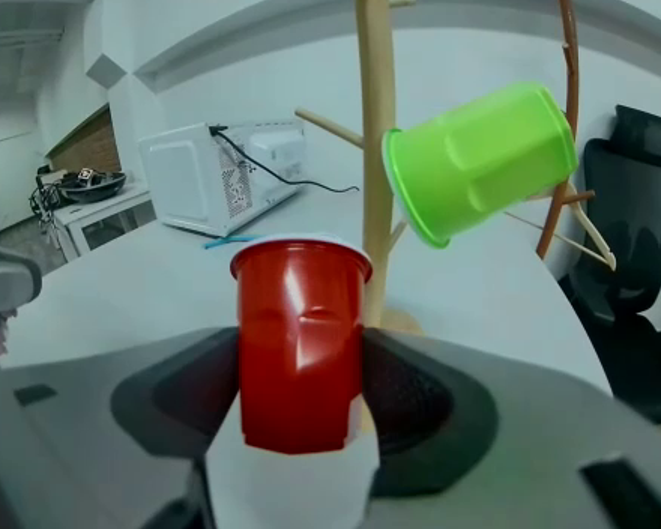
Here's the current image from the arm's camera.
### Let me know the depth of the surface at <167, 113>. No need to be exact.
It's 0.99 m away.

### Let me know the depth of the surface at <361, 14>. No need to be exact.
It's 0.08 m away.

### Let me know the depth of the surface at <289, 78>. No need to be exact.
It's 0.73 m away.

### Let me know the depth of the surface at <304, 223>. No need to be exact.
It's 0.55 m away.

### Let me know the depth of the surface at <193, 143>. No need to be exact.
It's 0.35 m away.

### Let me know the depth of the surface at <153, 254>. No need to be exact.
It's 0.42 m away.

